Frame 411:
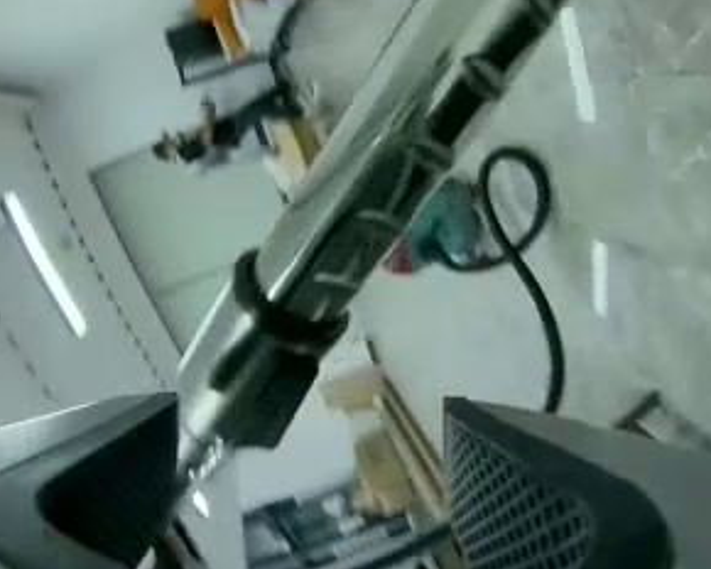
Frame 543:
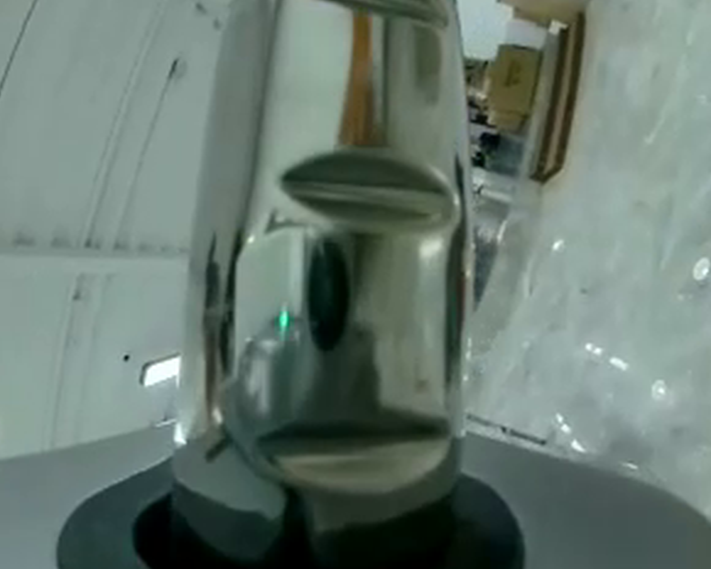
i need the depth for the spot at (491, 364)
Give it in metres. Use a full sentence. Relative to the camera, the spot at (491, 364) sits at a depth of 3.91 m.
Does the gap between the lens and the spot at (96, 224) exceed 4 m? no
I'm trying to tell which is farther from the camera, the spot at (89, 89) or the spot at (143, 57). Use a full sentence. Depth comparison of the spot at (89, 89) and the spot at (143, 57): the farther is the spot at (143, 57).
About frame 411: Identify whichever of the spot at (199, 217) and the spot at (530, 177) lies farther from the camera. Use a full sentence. Depth comparison of the spot at (199, 217) and the spot at (530, 177): the farther is the spot at (199, 217).
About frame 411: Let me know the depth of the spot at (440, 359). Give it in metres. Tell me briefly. The spot at (440, 359) is at a depth of 2.75 m.
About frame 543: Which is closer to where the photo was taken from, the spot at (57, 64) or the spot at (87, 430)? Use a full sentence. Out of the spot at (57, 64) and the spot at (87, 430), closest to the camera is the spot at (57, 64).
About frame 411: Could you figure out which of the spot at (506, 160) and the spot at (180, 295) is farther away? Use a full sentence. Comparing the spot at (180, 295) and the spot at (506, 160), the more distant object is the spot at (180, 295).
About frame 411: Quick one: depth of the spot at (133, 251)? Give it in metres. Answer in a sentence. The camera's distance to the spot at (133, 251) comes out to 4.10 m.
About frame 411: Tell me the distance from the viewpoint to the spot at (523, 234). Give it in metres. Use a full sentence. From where the picture was taken, the spot at (523, 234) is about 1.26 m away.
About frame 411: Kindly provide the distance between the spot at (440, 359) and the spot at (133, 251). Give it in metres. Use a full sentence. The spot at (133, 251) lies at a distance from the spot at (440, 359) of about 3.73 m.
